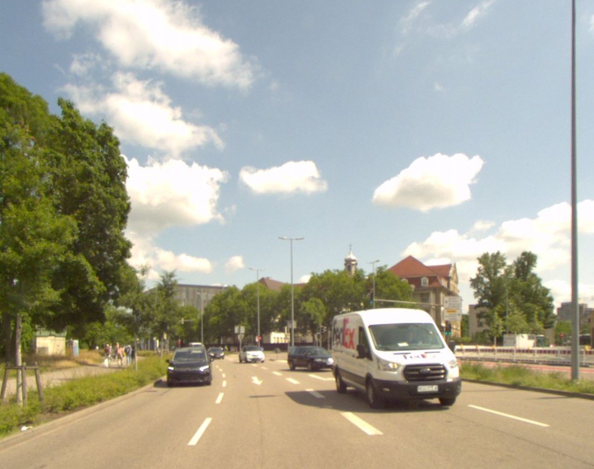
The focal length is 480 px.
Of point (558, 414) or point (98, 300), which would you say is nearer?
point (558, 414)

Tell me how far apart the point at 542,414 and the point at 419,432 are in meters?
3.46

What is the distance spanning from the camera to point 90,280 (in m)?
27.8

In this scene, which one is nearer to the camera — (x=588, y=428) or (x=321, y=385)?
(x=588, y=428)

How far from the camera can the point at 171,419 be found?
1062cm

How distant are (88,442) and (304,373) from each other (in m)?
18.6

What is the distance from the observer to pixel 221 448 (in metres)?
7.31

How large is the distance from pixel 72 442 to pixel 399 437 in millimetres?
5877

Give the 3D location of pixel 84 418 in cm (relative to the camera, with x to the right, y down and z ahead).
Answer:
(-503, 426, 1040)

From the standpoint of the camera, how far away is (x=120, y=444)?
7695mm

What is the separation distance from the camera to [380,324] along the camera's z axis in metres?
12.4

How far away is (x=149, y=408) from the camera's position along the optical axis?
12.6m

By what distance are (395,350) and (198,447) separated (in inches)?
234

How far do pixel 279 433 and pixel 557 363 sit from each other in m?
30.0

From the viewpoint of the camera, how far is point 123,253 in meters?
31.3

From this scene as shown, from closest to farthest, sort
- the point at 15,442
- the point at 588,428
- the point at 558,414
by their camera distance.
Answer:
the point at 15,442 → the point at 588,428 → the point at 558,414

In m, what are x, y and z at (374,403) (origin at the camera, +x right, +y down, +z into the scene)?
(1.80, 3.94, 10.93)

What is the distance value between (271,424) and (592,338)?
5500 centimetres

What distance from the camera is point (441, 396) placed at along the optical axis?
10519mm

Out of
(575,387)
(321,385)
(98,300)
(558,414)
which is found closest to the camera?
(558,414)

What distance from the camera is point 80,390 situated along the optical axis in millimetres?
12311

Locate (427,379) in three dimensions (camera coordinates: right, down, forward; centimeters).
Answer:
(296, 329, 1080)

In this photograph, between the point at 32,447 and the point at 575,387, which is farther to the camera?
the point at 575,387
